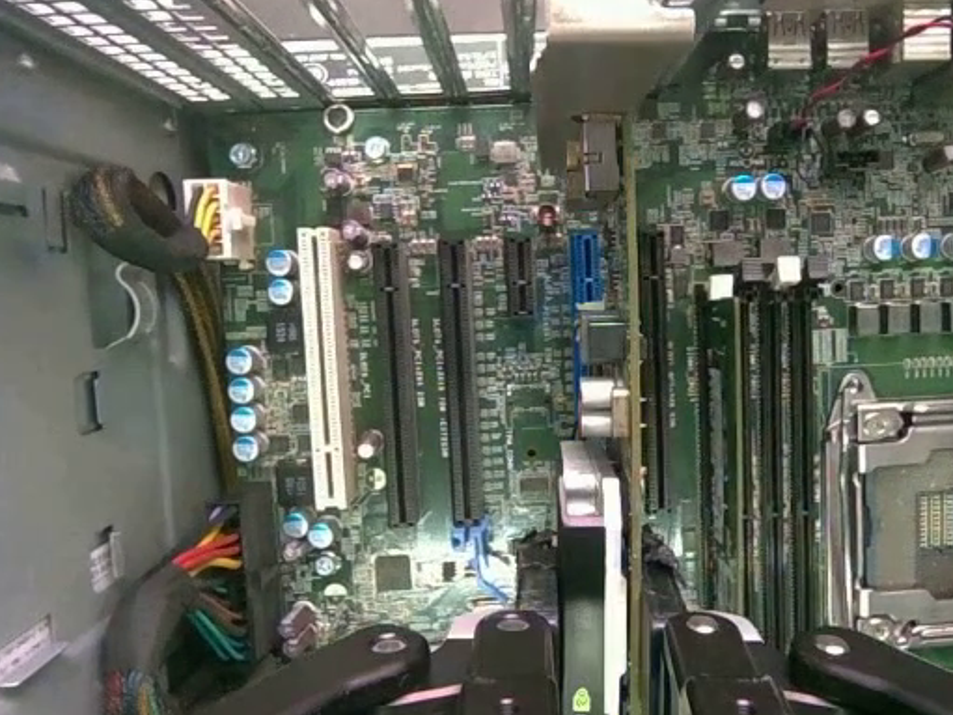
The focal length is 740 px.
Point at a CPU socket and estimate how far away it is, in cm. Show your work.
Pixel: (944, 510)
Edges: (933, 400), (938, 644)
Size in pixels = √((938 − 933)² + (644 − 400)²) = 244 px
Physical size ≈ 8.4 cm
Depth = focal length × physical size ÷ size in pixels = 740 × 8.4 ÷ 244 = 25.5 cm
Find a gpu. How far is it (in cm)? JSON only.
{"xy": [590, 557], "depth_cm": 13.2}
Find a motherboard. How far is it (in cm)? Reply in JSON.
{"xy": [469, 167], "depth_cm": 23.2}
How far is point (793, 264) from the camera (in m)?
0.219
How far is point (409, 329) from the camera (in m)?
0.234
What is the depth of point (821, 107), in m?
0.233
